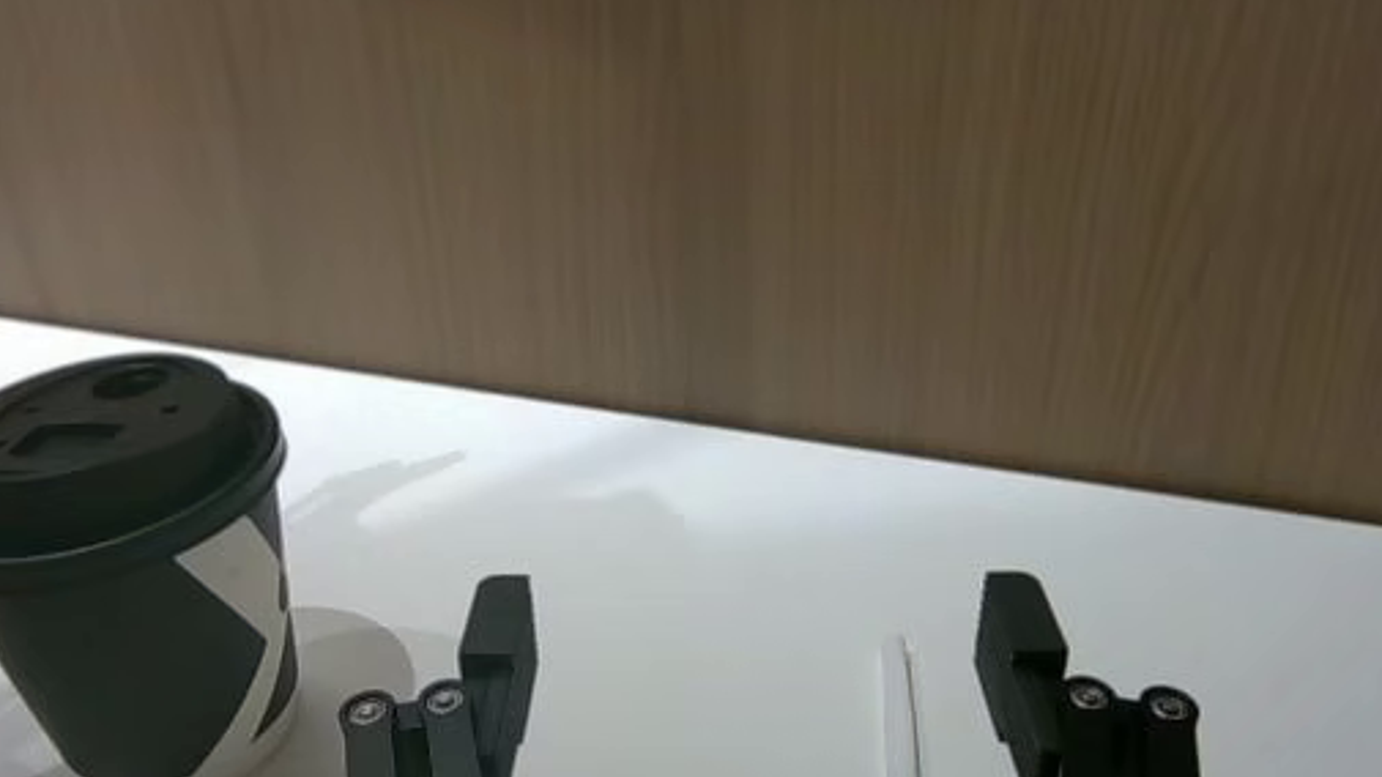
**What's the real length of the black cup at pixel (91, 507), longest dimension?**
At its longest, the black cup at pixel (91, 507) measures roughly 12.1 cm.

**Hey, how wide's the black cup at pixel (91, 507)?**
For the black cup at pixel (91, 507), the width is 8.3 cm.

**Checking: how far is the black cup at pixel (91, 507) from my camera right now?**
From where the picture was taken, the black cup at pixel (91, 507) is about 24.8 cm away.

